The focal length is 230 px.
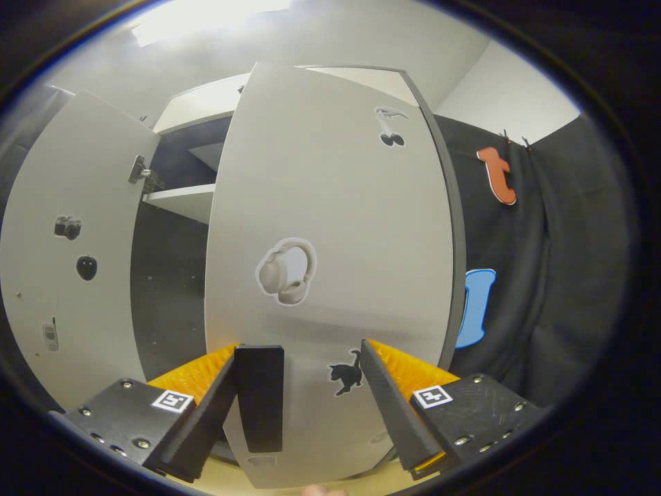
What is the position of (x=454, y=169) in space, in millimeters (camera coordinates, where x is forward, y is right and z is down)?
(627, 434, -299)

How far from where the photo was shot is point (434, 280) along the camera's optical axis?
0.720 ft

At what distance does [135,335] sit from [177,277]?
0.188 m

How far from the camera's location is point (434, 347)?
0.706 ft

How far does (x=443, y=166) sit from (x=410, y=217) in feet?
0.375

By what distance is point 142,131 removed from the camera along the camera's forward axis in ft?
0.782

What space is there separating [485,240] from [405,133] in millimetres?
589

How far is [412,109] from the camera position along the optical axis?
0.254 metres

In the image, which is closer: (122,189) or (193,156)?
(122,189)

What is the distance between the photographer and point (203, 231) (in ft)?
1.705

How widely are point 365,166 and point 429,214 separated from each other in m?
0.093

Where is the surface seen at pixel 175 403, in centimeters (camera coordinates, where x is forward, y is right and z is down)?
(5.1, -6.0, 7.3)

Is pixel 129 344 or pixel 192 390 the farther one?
pixel 129 344

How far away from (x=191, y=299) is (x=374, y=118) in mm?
577

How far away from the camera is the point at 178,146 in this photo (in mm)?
350

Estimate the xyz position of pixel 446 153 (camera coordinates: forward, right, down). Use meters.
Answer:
(0.252, 0.167, -0.147)

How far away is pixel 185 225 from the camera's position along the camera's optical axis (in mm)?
441

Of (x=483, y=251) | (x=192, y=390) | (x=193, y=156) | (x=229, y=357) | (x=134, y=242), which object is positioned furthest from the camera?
(x=483, y=251)

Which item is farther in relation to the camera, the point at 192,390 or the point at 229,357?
the point at 229,357

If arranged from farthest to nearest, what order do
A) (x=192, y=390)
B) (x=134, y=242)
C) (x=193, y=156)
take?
1. (x=193, y=156)
2. (x=134, y=242)
3. (x=192, y=390)

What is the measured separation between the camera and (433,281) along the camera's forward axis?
0.219 m

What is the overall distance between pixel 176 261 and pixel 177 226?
0.299 ft

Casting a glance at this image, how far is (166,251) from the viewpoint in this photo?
376 mm
